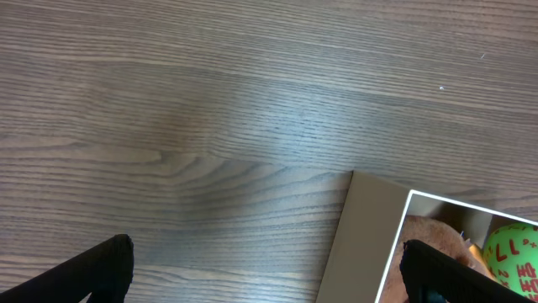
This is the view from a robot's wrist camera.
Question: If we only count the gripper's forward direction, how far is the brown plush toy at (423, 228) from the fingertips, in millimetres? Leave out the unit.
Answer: 116

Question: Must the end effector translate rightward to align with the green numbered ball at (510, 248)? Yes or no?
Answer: Yes.

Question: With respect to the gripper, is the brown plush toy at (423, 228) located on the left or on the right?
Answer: right

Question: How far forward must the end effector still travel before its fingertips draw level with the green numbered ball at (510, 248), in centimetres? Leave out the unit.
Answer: 9.8

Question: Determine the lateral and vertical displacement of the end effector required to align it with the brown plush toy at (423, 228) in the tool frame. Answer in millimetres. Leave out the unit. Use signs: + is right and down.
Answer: 137, 94

